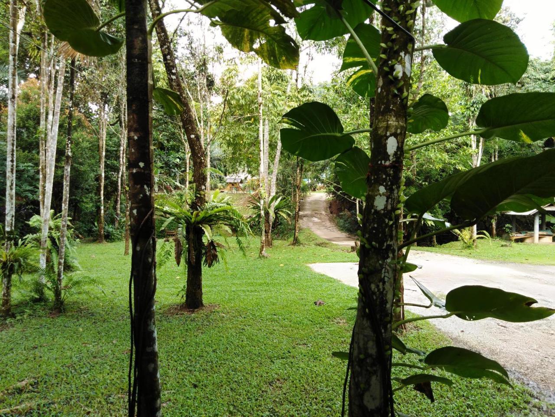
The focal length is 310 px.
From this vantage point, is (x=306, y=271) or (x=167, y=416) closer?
(x=167, y=416)

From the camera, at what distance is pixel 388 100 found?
3.10 ft

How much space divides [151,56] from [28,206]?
1350cm

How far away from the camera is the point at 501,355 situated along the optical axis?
319 cm

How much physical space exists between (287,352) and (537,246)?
1276 cm

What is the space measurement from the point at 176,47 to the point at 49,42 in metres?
5.28

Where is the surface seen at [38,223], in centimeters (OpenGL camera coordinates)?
(-464, -28, -600)

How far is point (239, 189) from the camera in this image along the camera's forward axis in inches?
939

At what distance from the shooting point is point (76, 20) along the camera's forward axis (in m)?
1.22

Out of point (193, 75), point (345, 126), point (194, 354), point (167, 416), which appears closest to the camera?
point (167, 416)

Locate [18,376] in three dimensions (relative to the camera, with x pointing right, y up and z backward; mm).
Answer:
(-2280, -1478, -2719)

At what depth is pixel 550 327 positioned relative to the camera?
399 centimetres

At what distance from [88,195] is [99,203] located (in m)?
0.62

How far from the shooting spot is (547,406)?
2.33 meters

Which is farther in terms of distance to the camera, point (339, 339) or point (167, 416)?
point (339, 339)

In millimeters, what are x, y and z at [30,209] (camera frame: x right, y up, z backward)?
(-9426, -41, -11750)

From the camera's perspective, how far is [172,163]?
16.3 meters

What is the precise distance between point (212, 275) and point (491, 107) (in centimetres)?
667

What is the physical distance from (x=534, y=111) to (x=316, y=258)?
8861 millimetres

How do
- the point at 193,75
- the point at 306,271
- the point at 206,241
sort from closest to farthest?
the point at 206,241
the point at 306,271
the point at 193,75

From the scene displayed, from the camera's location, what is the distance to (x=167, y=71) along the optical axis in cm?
411

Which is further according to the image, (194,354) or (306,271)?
(306,271)

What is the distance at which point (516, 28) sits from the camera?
10.9m
